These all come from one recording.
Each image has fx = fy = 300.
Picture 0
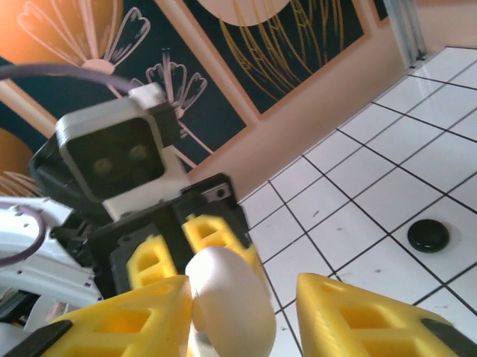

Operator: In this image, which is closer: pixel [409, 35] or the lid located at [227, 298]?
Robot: lid located at [227, 298]
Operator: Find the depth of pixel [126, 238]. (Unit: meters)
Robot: 0.159
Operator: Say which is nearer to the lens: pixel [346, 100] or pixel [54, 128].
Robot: pixel [54, 128]
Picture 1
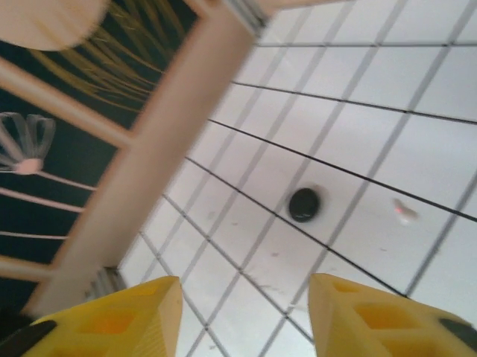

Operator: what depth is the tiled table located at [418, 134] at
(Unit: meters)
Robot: 0.351
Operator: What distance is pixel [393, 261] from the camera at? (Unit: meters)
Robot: 0.314
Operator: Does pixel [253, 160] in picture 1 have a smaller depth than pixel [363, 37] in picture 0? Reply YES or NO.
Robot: YES
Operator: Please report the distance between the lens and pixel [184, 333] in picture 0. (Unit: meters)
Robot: 0.082
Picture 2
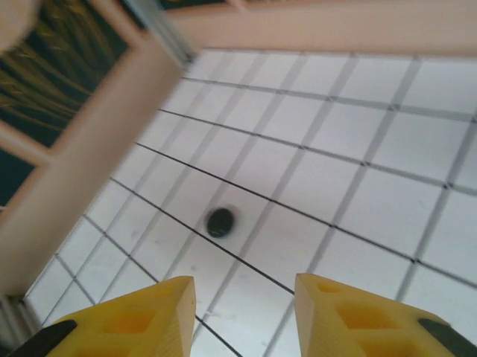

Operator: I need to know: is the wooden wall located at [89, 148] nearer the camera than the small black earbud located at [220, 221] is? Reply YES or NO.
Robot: NO
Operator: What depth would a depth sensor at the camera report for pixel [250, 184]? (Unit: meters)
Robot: 0.481
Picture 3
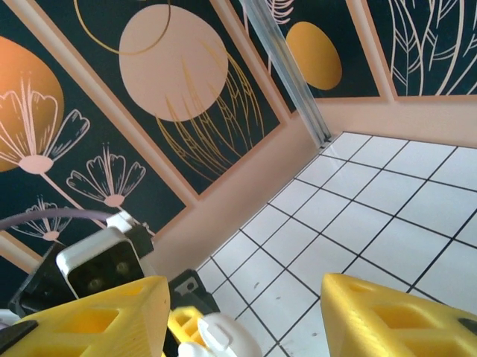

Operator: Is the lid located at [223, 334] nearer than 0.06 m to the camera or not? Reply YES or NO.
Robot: NO
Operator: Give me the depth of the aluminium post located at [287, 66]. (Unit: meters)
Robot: 0.782
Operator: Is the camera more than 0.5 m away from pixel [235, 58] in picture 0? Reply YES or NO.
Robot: YES
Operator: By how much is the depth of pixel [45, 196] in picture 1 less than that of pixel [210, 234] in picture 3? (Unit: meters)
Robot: 0.207
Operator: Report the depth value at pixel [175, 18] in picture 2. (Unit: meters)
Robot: 0.710
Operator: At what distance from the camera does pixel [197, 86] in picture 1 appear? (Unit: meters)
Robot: 0.716
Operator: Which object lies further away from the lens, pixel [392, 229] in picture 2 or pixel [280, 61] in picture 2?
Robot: pixel [280, 61] in picture 2
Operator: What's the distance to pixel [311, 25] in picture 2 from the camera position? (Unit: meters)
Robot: 0.514
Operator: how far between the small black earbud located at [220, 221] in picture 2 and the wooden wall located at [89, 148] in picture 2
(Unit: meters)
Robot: 0.432
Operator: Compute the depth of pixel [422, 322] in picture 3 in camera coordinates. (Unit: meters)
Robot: 0.065
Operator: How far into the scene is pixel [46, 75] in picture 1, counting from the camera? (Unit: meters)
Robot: 0.541
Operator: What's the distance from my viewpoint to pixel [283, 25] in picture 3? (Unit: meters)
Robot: 0.716
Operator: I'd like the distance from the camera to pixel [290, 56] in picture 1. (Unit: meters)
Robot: 0.573
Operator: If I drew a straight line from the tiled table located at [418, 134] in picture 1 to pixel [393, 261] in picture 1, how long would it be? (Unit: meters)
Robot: 0.156
